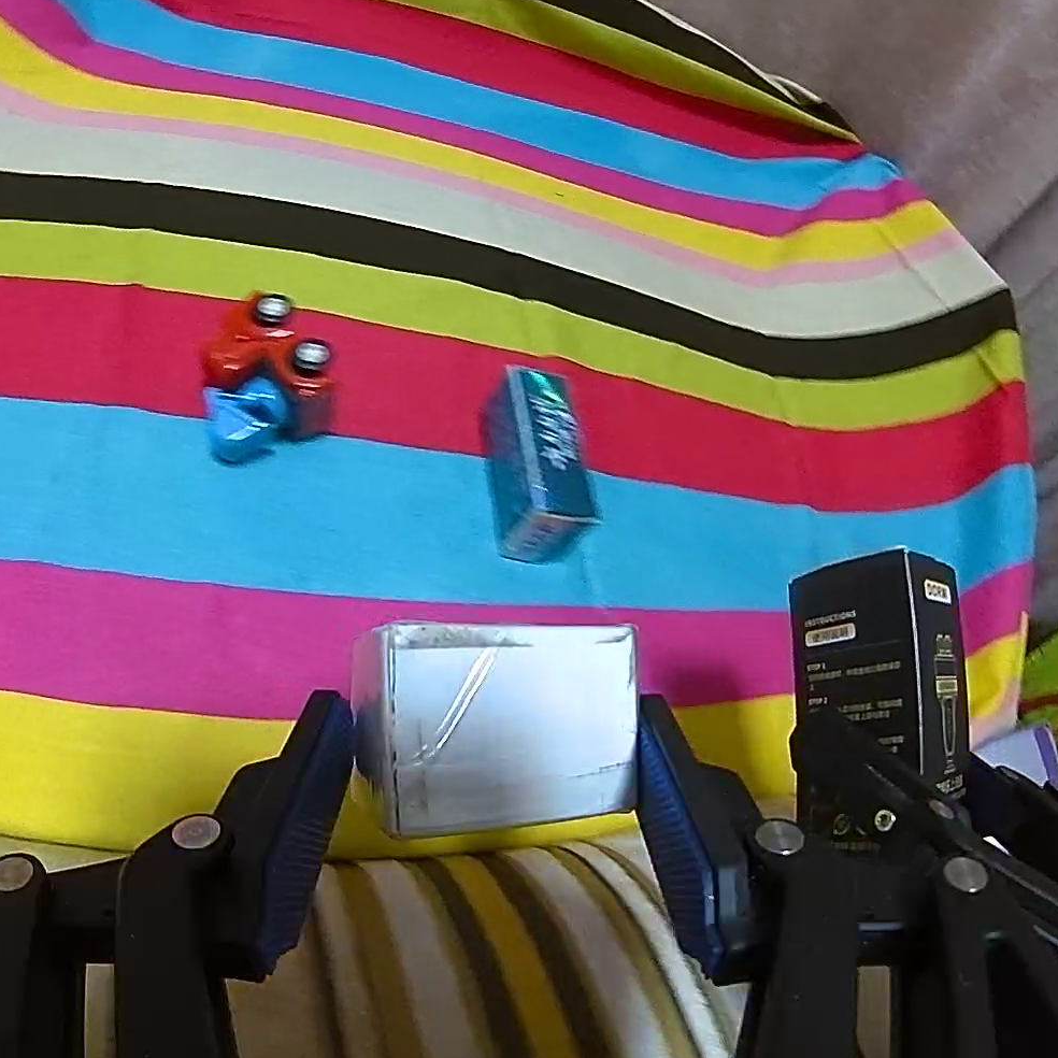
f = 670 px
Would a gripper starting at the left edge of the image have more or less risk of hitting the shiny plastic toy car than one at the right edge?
more

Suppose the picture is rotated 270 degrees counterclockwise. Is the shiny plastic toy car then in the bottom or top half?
top

